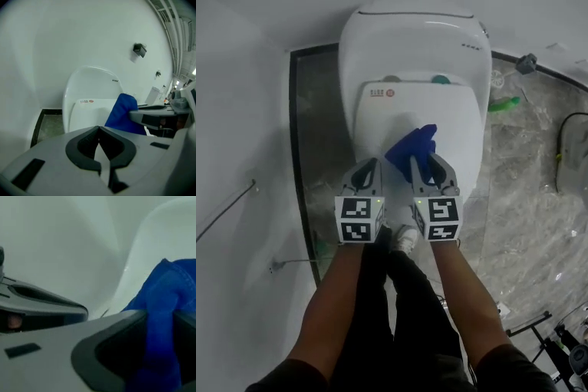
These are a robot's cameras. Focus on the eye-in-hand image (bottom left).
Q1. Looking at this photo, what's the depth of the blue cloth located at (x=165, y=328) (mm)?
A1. approx. 99 mm

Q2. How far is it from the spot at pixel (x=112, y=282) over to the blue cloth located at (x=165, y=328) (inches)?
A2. approx. 29.3 in

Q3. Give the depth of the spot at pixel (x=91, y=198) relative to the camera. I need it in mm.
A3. approx. 577 mm

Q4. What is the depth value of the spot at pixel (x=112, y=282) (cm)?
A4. approx. 83.5 cm

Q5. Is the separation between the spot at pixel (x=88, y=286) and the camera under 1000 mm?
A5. yes

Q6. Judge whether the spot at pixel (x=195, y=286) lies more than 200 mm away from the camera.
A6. no

